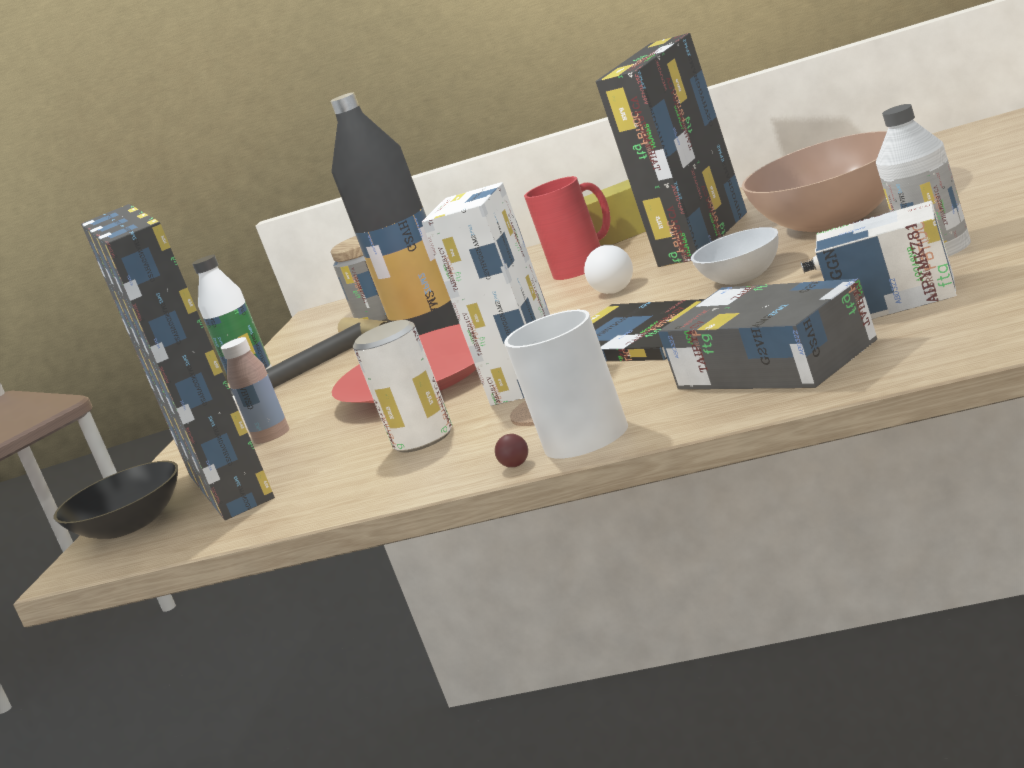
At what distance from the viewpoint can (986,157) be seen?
2166 millimetres

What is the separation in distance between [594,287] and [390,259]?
248 mm

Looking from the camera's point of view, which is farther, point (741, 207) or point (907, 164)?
point (741, 207)

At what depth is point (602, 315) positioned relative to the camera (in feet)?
6.723

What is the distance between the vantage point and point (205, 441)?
1.857 metres

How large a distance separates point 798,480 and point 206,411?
1.019 meters

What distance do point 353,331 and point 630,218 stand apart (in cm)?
38.5

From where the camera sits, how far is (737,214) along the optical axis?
2.282 meters

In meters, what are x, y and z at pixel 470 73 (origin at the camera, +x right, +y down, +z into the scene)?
(-0.103, -0.774, 4.613)

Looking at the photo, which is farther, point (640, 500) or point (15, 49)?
point (15, 49)

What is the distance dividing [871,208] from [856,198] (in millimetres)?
43

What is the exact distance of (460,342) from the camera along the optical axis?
7.088 ft

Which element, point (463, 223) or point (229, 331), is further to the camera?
point (229, 331)

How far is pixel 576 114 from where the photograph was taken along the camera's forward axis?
4.628 meters

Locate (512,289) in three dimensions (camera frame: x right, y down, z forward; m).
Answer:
(0.001, -0.096, 1.874)

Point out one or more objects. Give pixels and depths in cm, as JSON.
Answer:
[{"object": "box", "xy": [769, 336], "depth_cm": 166.2}, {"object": "bowl", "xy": [117, 497], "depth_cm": 202.4}]

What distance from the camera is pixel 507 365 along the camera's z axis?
1.906 metres

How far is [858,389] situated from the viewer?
161.4 centimetres
